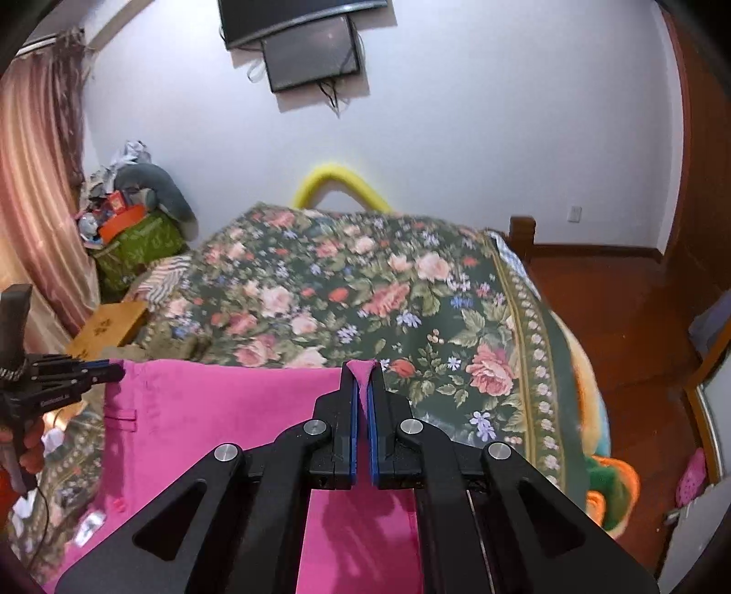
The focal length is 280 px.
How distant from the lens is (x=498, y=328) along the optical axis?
0.915ft

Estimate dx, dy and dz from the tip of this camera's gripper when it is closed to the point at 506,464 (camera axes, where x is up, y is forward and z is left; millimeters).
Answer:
(-6, -71, -38)

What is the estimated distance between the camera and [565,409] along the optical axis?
197 millimetres

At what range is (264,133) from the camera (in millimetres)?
1119

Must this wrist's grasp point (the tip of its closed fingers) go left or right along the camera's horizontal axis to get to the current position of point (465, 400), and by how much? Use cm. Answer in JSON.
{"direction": "right", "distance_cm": 9.8}

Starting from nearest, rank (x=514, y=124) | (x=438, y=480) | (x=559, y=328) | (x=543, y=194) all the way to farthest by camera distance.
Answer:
(x=438, y=480) → (x=559, y=328) → (x=514, y=124) → (x=543, y=194)

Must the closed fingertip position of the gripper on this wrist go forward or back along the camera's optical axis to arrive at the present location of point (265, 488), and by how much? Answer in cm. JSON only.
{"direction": "back", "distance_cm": 7.6}

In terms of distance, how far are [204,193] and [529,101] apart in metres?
1.72

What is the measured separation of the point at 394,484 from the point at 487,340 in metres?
0.25

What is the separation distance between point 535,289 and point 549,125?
1.16 meters

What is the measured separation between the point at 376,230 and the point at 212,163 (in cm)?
123.2

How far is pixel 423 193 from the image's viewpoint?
4.056ft

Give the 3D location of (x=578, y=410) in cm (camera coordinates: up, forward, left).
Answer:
(-10.1, 19.2, -21.0)

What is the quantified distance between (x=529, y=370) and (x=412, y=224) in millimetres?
315

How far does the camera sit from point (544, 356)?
240mm

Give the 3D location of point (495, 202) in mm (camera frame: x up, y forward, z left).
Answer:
(493, 1200, -676)

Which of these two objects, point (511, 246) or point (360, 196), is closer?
point (511, 246)

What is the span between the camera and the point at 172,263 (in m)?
0.89

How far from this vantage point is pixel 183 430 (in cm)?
17.2

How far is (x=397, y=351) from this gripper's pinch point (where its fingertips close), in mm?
147

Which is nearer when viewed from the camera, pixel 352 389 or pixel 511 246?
pixel 352 389

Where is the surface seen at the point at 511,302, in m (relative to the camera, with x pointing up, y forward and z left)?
(0.001, 0.300, -0.182)

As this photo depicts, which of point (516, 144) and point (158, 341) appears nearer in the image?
point (158, 341)

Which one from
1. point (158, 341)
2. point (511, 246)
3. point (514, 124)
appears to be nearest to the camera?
point (158, 341)

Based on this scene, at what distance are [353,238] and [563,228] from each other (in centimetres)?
134.9

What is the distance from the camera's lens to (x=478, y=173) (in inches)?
44.34

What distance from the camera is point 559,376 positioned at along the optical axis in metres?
0.22
